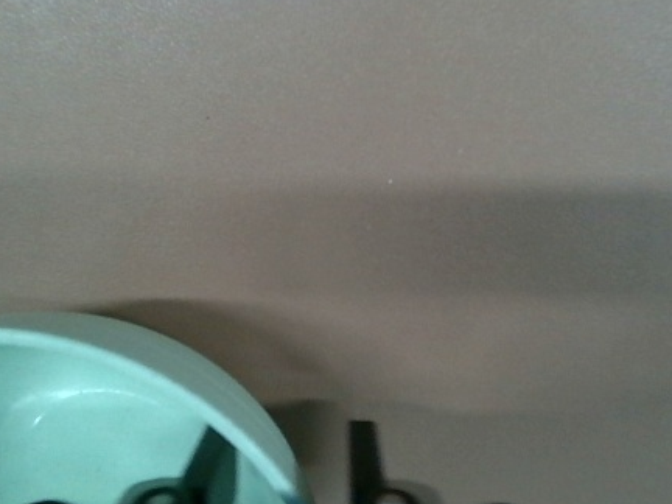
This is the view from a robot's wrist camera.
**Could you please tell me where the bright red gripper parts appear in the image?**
They're black, at the bottom edge.

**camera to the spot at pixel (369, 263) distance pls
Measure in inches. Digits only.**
6.5

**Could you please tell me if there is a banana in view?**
No, there is no banana in view.

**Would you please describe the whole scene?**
A pale green, rounded bowl is partly visible in the lower left corner, resting on a plain brownish-grey surface. Dark gripper parts show along the bottom edge, one of them overlapping the bowl. Soft shadows fall across the otherwise empty surface.

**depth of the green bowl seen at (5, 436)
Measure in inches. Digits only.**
6.6

